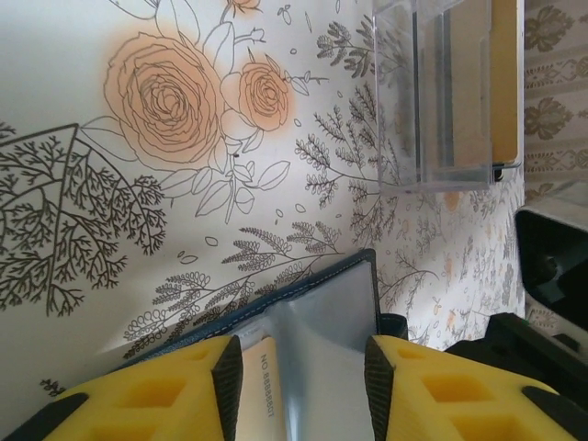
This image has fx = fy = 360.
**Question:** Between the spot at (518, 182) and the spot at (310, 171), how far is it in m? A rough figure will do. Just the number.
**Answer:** 0.49

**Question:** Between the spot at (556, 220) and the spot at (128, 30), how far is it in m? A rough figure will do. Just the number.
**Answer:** 0.14

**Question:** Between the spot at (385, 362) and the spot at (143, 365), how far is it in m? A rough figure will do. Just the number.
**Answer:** 0.05

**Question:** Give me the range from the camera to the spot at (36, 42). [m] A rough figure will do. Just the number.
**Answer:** 0.08

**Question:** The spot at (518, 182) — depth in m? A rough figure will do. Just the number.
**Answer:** 0.53

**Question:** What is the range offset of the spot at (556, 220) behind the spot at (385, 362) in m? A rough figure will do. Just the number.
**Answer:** 0.03

